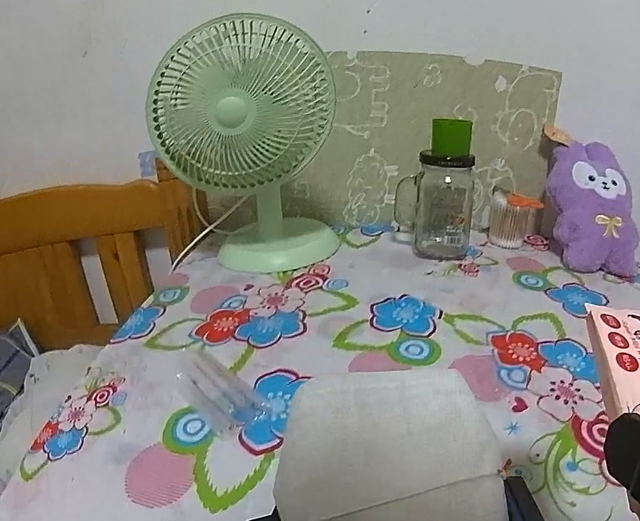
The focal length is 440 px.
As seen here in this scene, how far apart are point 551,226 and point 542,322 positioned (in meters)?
0.286

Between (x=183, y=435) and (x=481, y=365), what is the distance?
25.5cm

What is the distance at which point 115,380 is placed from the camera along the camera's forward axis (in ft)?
1.238

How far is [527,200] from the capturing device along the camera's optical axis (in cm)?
56.7

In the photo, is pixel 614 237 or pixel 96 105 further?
pixel 96 105

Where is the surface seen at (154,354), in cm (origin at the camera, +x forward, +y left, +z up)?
(41.3, 16.7, -8.4)

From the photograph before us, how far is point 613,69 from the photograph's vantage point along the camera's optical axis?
55.0 cm

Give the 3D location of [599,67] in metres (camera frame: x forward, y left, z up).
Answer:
(0.555, -0.410, 0.338)

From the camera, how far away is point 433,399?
0.103 meters

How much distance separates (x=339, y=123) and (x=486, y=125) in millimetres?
223

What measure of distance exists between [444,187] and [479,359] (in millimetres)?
251

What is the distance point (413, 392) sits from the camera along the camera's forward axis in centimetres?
10.4

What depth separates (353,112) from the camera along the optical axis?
65.6 centimetres

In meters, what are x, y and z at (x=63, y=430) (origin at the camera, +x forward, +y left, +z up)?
(0.318, 0.231, -0.127)

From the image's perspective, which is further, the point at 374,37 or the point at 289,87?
the point at 374,37

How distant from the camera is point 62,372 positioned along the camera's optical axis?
56.2cm

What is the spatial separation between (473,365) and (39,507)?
37.7cm

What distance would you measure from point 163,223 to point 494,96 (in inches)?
22.05

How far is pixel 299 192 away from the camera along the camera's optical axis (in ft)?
2.352

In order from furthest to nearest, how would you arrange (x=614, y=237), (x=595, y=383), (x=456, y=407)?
1. (x=614, y=237)
2. (x=595, y=383)
3. (x=456, y=407)

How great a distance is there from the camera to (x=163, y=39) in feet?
2.095

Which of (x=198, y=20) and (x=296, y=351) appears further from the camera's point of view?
(x=198, y=20)

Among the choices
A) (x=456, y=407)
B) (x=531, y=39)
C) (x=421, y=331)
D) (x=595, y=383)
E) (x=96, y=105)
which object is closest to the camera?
(x=456, y=407)
